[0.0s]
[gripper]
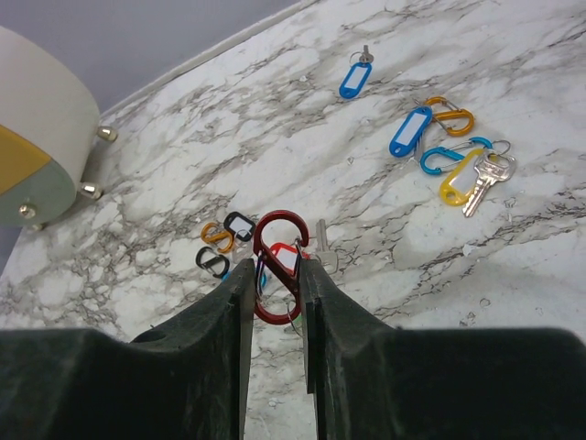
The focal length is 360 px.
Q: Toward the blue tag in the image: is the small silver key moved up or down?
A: up
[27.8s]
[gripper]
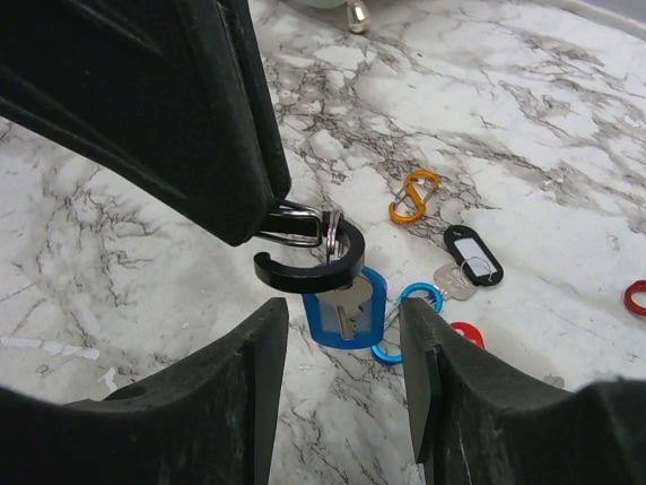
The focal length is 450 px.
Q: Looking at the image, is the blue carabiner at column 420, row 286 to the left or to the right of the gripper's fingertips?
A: right
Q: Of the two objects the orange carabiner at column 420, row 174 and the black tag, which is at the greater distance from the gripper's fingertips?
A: the orange carabiner
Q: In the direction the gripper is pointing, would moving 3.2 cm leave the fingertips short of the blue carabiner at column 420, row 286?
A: yep
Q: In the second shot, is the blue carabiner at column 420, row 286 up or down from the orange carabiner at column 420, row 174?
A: down
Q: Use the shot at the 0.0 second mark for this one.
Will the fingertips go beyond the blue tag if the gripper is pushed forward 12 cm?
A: nope
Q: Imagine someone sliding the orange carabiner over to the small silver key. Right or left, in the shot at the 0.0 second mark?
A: left
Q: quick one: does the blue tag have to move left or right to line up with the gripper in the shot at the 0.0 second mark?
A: left
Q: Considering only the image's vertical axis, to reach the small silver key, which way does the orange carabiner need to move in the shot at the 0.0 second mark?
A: down
